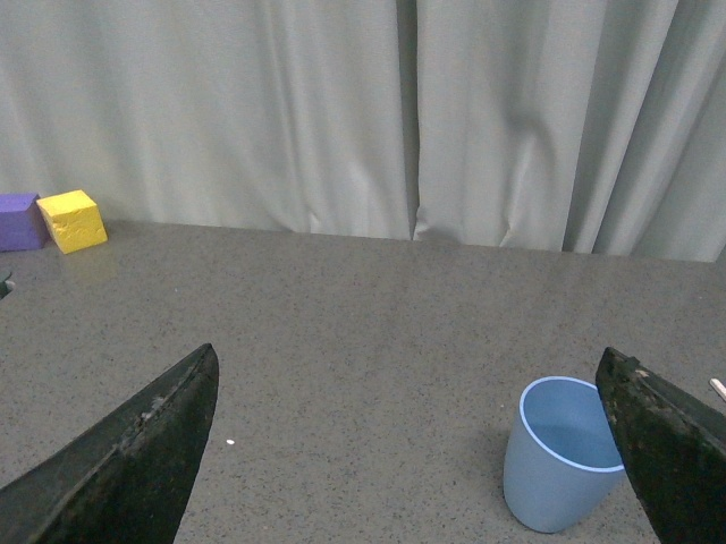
Who's closer to the camera, the cup @ <562, 469> or the yellow block @ <74, 221>?

cup

Please tell me the depth of the purple block @ <19, 221> as seen from the camera. Use inches. Just the number.

23.8

How far is pixel <226, 236> from where the picture was taken in inches? Just the number.

27.7

depth check: pixel <351, 222> vs pixel <200, 492>, which is farther

pixel <351, 222>

From this vantage point, how far off is pixel <283, 443> in inches? Just the number.

15.3

Give the depth of pixel <58, 163> relative to the camera. Use inches. Just the number.

26.0

